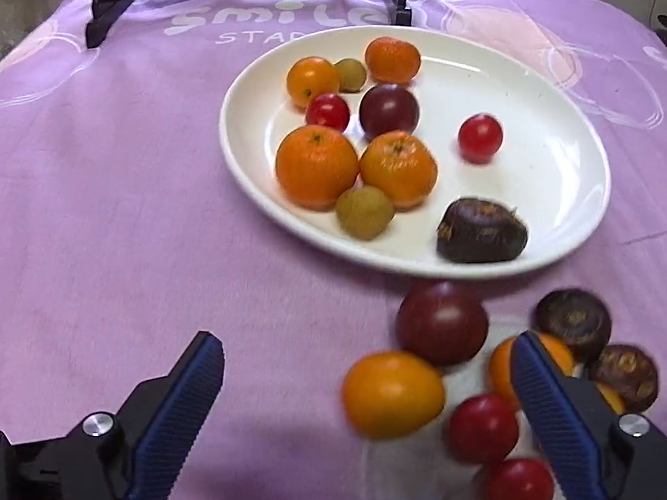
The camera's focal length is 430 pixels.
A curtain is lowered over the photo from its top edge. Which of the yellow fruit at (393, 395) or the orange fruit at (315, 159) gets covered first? the orange fruit
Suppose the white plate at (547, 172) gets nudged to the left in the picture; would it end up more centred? yes
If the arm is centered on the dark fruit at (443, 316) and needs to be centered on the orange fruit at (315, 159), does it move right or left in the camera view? left
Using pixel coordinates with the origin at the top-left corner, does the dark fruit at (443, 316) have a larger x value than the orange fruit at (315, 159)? yes
